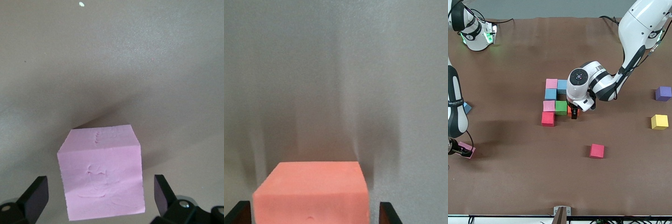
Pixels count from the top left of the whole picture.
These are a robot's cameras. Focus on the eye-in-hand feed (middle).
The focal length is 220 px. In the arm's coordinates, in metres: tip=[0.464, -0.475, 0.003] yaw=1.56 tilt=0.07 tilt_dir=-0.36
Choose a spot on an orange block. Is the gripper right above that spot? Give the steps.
Orange block: at (311, 203)
Going straight down, the gripper lands at: (315, 214)
Offset right in the picture ≈ 0.004 m
Offset up in the picture ≈ 0.035 m
Picture right, in the arm's axes = (cos(yaw), sin(yaw)) = (cos(1.56), sin(1.56)) = (0.011, 1.000)
Picture up, in the arm's axes = (-sin(yaw), cos(yaw)) = (-1.000, 0.011)
Move = offset right · picture right + offset up · picture up = 0.004 · (0.011, 1.000) + 0.035 · (-1.000, 0.011) = (-0.035, 0.004) m
New position = tip + move = (0.464, -0.475) + (-0.035, 0.004) = (0.429, -0.471) m
Length of the move = √((-0.035)² + 0.004²) = 0.035 m
Lined up (within 0.02 m)? 0.035 ≥ 0.02, so no
